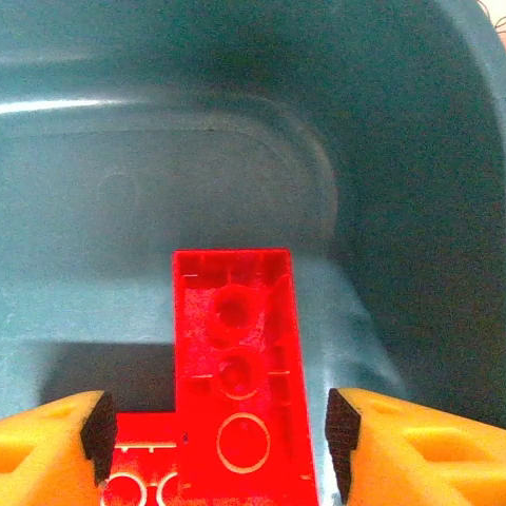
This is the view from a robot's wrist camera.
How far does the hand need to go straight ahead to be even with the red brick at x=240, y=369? 0.9 centimetres
